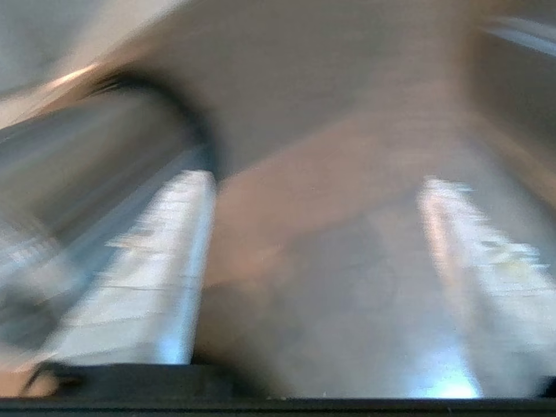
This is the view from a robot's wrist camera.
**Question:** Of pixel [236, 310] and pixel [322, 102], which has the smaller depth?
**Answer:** Pixel [322, 102]

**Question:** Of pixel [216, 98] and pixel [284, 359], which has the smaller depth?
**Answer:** Pixel [216, 98]

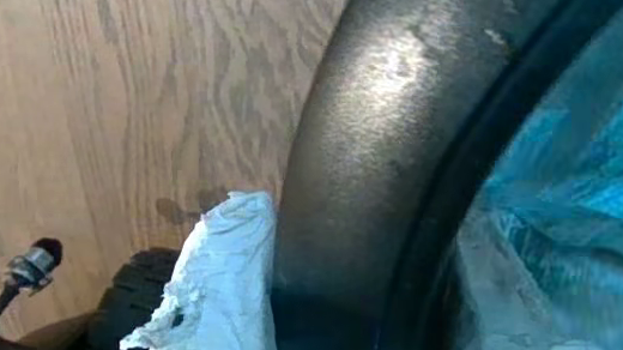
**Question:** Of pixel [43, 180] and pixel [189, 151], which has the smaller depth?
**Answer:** Pixel [189, 151]

